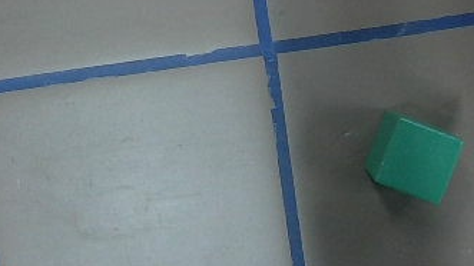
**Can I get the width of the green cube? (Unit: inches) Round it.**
2

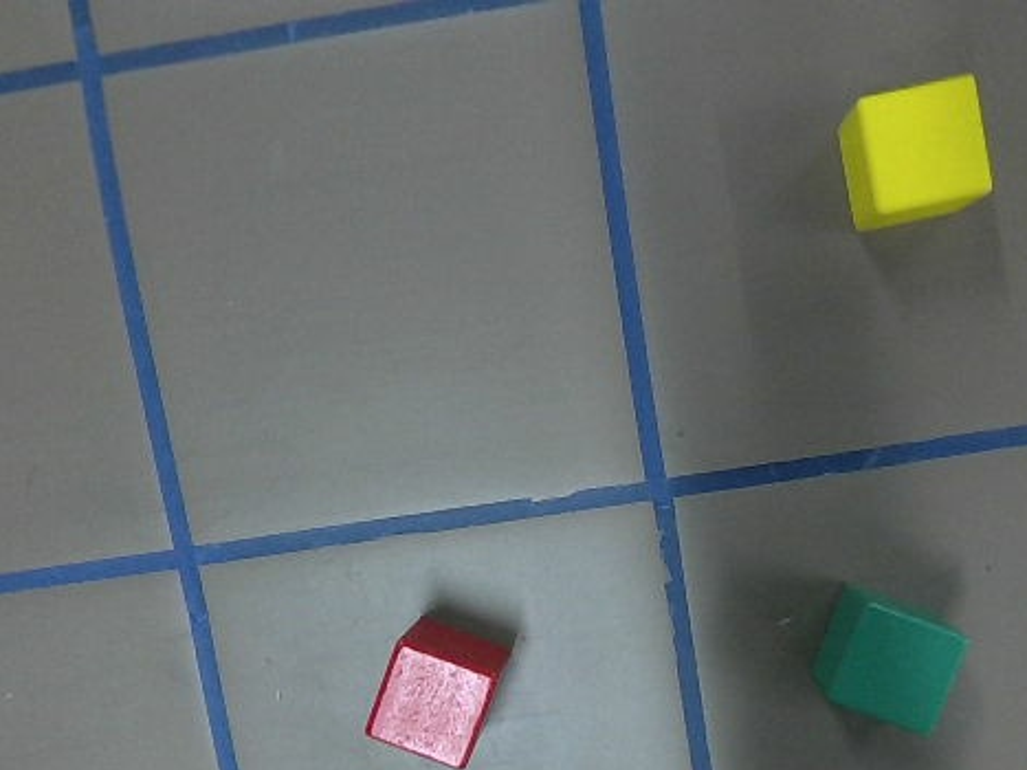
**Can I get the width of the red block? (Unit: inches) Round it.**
2

